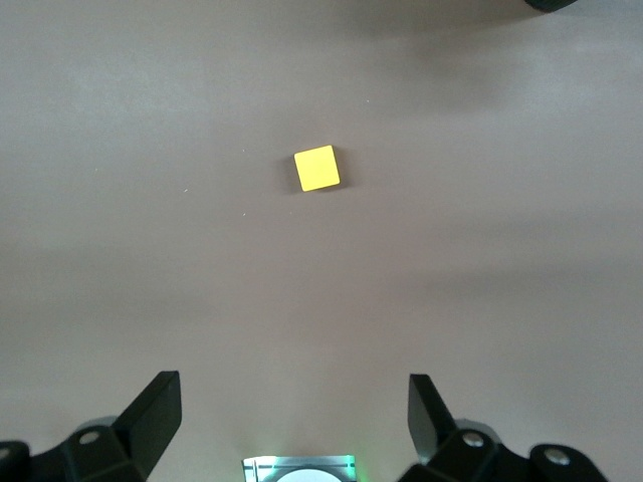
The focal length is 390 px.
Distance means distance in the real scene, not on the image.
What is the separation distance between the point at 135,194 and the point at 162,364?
279 millimetres

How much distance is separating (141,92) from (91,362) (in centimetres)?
43.7

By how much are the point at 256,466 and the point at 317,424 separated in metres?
0.14

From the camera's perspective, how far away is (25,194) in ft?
1.85

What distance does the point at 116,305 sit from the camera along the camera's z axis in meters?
0.61

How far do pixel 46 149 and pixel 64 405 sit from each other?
42.9cm

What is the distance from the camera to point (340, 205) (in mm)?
559

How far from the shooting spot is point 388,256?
1.890 ft

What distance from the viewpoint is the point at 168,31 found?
50.4 cm

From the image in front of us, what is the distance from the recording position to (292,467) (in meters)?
0.68

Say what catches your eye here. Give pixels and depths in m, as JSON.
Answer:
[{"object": "yellow block", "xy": [318, 167], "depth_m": 0.499}]

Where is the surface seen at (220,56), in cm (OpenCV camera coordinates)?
(-13.7, -24.6, 51.1)

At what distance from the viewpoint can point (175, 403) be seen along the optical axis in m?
0.14

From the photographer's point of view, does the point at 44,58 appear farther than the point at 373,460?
No

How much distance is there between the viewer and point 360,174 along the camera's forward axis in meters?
0.55

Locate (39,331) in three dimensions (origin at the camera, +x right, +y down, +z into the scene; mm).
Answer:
(-460, 145, 623)

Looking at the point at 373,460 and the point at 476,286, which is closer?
the point at 476,286
